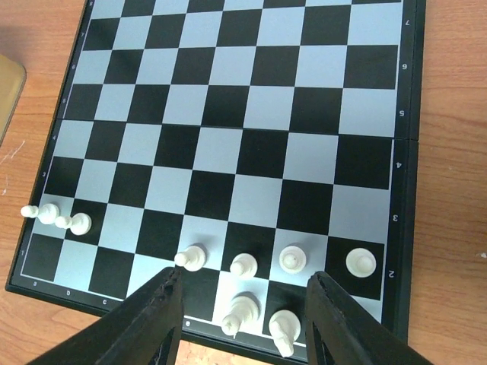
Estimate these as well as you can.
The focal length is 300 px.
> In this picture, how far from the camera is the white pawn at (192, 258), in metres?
0.181 metres.
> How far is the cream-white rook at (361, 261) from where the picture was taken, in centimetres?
16.5 centimetres.
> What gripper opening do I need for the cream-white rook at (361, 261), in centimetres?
1.6 centimetres.
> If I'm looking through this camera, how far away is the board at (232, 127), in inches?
8.2 inches.
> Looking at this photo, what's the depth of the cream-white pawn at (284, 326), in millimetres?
157 millimetres.
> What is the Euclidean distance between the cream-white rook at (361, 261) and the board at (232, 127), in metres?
0.119 metres.
